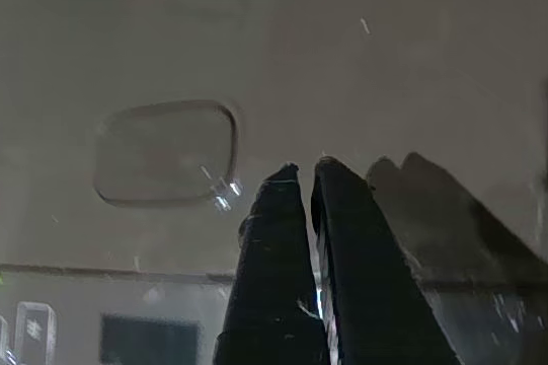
the oval release button located at column 165, row 150 real width: 0.03m.
the oval release button located at column 165, row 150 camera distance: 0.21m.
